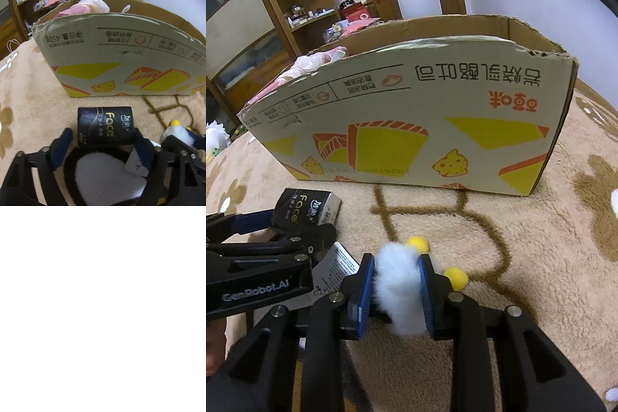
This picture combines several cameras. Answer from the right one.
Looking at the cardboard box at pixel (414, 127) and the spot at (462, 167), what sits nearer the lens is the cardboard box at pixel (414, 127).
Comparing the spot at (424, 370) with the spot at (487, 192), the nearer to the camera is the spot at (424, 370).
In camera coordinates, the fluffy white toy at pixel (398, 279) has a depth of 0.11 metres.
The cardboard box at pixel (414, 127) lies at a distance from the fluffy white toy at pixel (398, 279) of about 0.09 metres.
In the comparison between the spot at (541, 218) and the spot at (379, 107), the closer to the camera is the spot at (379, 107).
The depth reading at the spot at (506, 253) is 0.12 metres.
